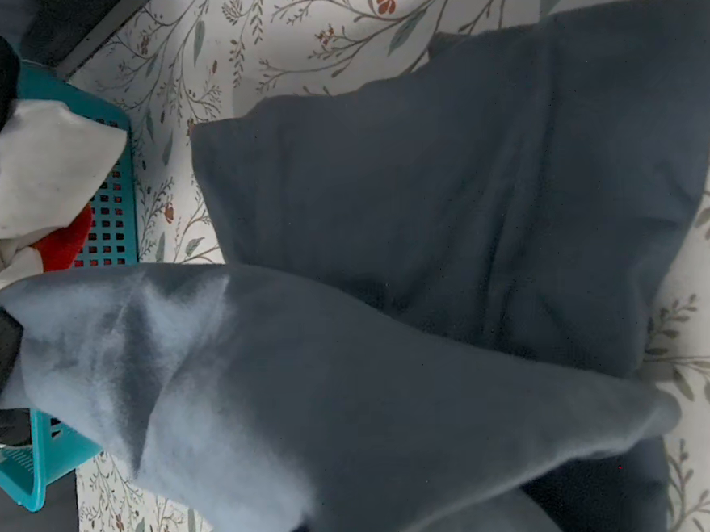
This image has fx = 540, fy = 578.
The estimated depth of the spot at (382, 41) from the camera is 0.29 m.
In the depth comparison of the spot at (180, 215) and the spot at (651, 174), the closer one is the spot at (651, 174).
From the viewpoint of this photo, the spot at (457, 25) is 0.26 m away.
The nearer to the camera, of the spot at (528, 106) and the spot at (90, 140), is the spot at (528, 106).
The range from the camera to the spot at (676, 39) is 0.19 m.
